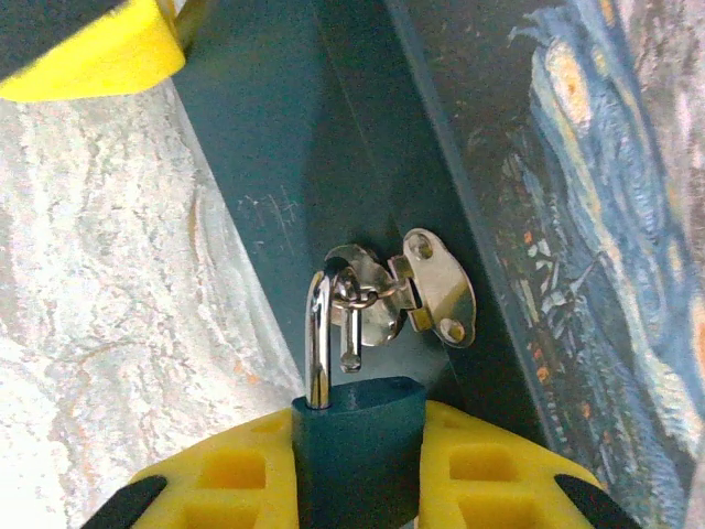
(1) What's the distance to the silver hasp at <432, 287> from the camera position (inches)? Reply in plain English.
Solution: Maybe 3.2 inches.
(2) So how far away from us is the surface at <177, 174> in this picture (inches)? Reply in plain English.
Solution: 6.0 inches or so.
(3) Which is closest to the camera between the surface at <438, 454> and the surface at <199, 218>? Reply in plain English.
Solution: The surface at <438, 454>, I think.
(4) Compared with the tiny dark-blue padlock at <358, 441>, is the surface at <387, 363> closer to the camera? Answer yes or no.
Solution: No.
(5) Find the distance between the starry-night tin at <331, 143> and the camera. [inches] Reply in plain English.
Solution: Approximately 3.6 inches.
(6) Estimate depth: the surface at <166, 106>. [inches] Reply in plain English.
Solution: 5.9 inches or so.
